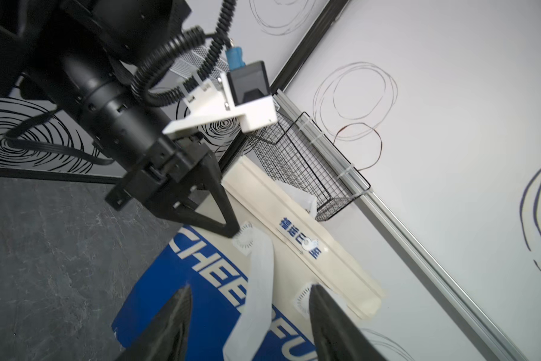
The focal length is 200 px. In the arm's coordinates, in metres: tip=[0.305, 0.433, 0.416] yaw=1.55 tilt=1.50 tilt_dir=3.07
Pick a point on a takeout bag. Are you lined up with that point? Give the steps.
Takeout bag: pixel (205, 299)
Going straight down, the gripper lands: below the picture
Gap right in the picture ~ 0.027 m
Gap up in the picture ~ 0.064 m
Picture right, in the arm's axes = (cos(yaw), sin(yaw)) = (cos(1.55), sin(1.55)) = (0.021, 1.000)
Picture up, in the arm's axes = (-sin(yaw), cos(yaw)) = (-1.000, 0.021)
Move = gap right * picture right + gap up * picture up = 0.027 * (0.021, 1.000) + 0.064 * (-1.000, 0.021) = (-0.063, 0.028) m
New position = tip + move = (0.305, 0.433) + (-0.063, 0.028) = (0.242, 0.461) m
Distance to move = sqrt((-0.063)**2 + 0.028**2) = 0.069 m
Lined up (within 0.02 m)? 0.069 >= 0.02, so no
